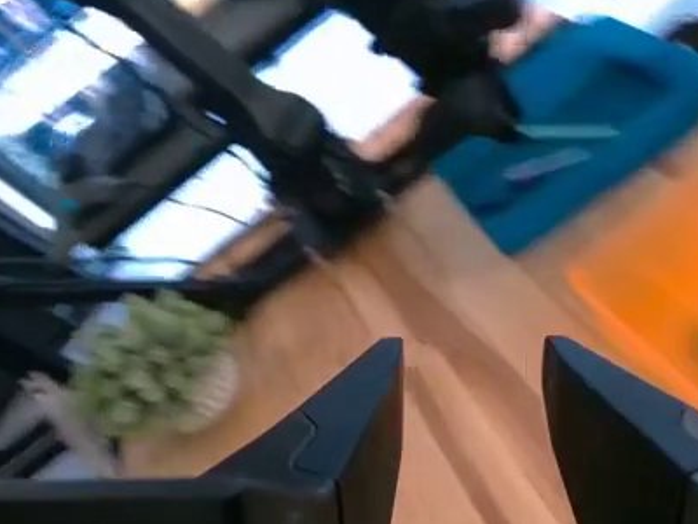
(1) Let me know the depth of the surface at (440, 65).
[A] 0.45 m
[B] 0.88 m
Solution: A
(2) Let me know the depth of the surface at (583, 243).
[A] 0.26 m
[B] 0.50 m
Solution: B
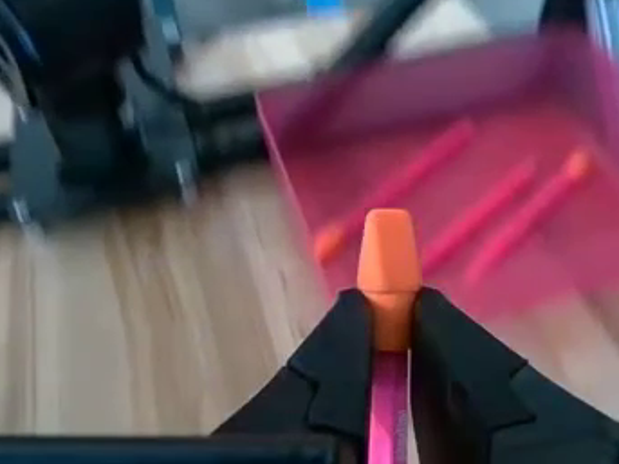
(3) Let me know the depth of the surface at (430, 222).
[A] 0.39 m
[B] 0.18 m
[C] 0.12 m
[D] 0.27 m
Solution: A
(4) Let me know the depth of the surface at (309, 390).
[A] 0.10 m
[B] 0.07 m
[C] 0.05 m
Solution: B
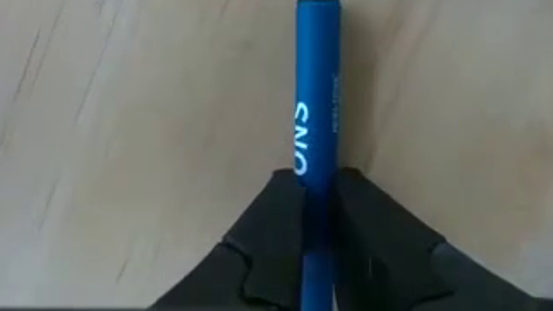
(5) Let me know the depth of the surface at (394, 215).
[A] 0.09 m
[B] 0.06 m
[C] 0.12 m
Solution: A
(6) Let me know the depth of the surface at (486, 107).
[A] 0.15 m
[B] 0.24 m
[C] 0.09 m
Solution: C
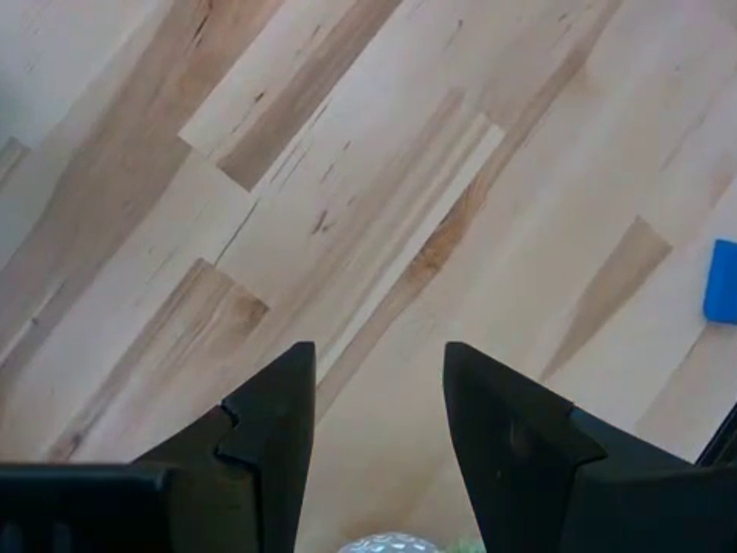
(7) Let me know the depth of the surface at (240, 343).
[A] 0.25 m
[B] 0.51 m
[C] 0.13 m
Solution: A
(8) Let me know the depth of the surface at (278, 413).
[A] 0.04 m
[B] 0.07 m
Solution: B
